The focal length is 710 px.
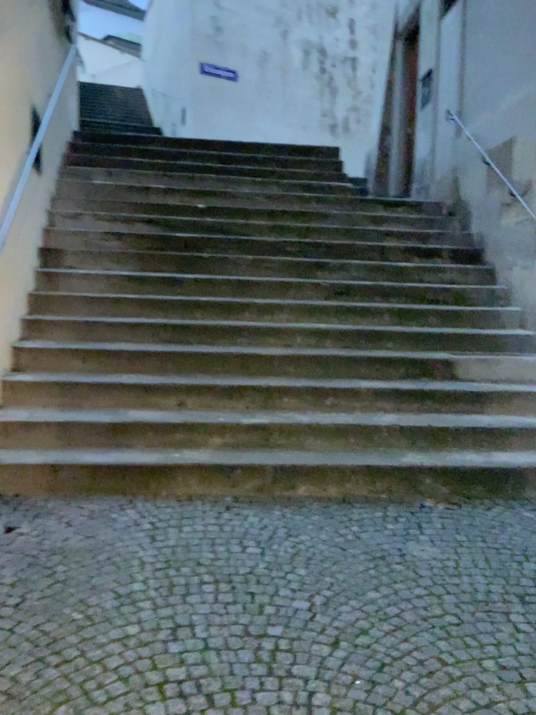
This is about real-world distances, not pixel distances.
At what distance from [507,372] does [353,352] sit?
100 centimetres

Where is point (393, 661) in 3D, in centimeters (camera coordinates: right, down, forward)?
(39, 95, 225)

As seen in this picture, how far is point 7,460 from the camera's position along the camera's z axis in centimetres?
361

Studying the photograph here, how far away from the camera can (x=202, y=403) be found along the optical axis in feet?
13.8

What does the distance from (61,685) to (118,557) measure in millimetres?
855

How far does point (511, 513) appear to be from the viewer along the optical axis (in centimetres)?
359

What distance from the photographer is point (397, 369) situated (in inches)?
183

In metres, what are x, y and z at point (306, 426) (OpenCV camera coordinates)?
(0.22, 0.40, 4.13)

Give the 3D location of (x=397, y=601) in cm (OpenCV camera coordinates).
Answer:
(47, 90, 265)

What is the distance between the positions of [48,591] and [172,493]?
1172mm

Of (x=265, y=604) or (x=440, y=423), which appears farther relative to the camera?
(x=440, y=423)

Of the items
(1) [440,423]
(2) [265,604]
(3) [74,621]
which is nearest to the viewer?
(3) [74,621]

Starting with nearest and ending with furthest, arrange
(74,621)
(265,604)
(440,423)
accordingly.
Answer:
(74,621)
(265,604)
(440,423)

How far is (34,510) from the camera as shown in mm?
3312

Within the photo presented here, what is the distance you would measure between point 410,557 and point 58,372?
7.68 feet

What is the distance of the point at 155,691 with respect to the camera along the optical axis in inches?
79.9

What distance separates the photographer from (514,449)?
4.10 m

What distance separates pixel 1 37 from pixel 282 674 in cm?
300

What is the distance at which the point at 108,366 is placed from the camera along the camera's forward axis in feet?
14.4

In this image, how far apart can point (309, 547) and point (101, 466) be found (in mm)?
1275

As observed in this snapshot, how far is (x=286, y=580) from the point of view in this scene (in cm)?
277

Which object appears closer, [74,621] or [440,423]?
[74,621]
